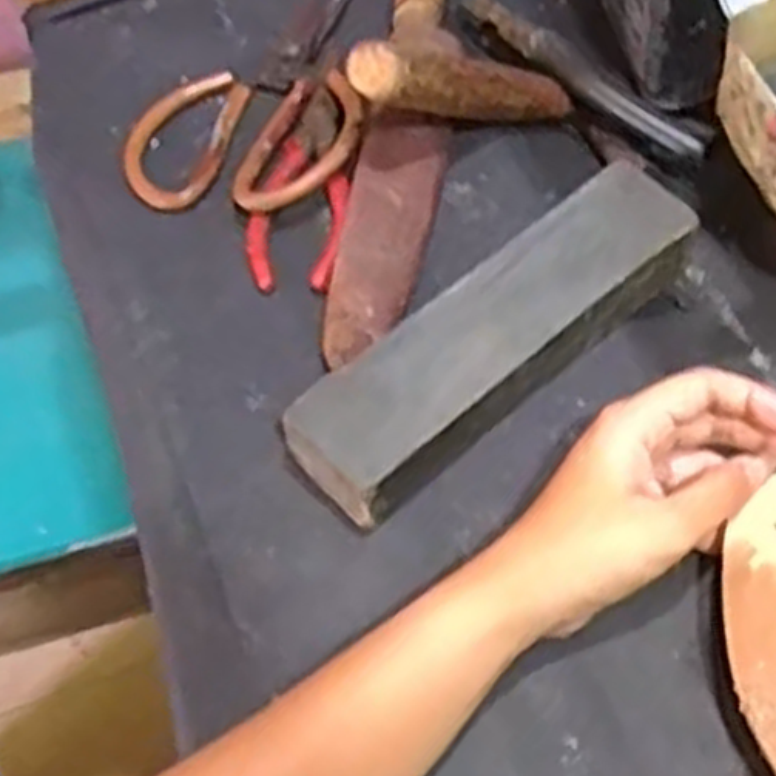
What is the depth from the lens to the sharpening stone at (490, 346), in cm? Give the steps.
Opposite edges: (311, 484), (667, 191)
Physical size across the line of sight: about 19.3 cm
Size in pixels = sqrt((667 - 311)^2 + (484 - 191)^2) = 461 px
Focal length: about 1150 px
Distance from the camera = focal length * physical size / size in pixels = 1150 * 19.3 / 461 = 48.1 cm
